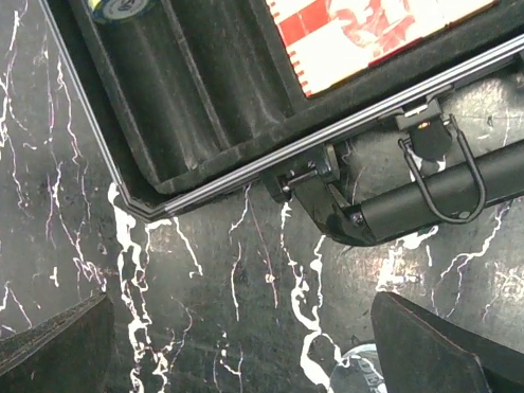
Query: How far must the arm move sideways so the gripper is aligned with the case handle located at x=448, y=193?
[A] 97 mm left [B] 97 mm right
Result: B
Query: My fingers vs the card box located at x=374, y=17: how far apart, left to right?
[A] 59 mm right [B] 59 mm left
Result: A
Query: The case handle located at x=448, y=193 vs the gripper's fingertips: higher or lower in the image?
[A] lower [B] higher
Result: B
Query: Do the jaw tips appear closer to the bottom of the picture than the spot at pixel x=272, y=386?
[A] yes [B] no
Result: B
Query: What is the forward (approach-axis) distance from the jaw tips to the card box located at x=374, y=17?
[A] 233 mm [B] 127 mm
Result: B
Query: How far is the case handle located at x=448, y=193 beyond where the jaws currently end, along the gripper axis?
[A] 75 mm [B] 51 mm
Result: A
